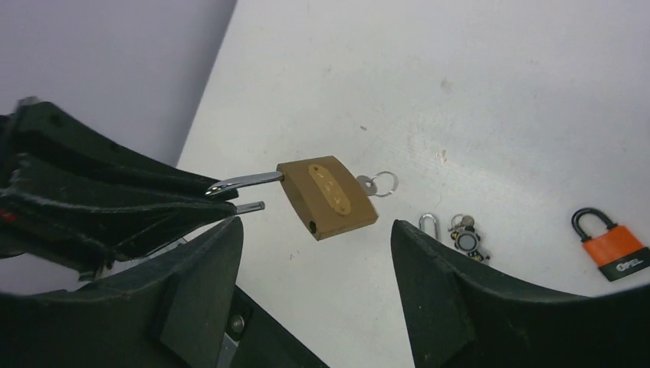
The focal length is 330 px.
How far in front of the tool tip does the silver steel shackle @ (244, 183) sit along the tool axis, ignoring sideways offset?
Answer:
Still 0.068 m.
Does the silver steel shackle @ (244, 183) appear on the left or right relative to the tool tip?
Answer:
Going by the photo, left.
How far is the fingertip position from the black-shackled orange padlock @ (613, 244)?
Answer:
It's 0.347 m.
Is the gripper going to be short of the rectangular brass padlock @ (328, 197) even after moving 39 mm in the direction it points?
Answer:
yes
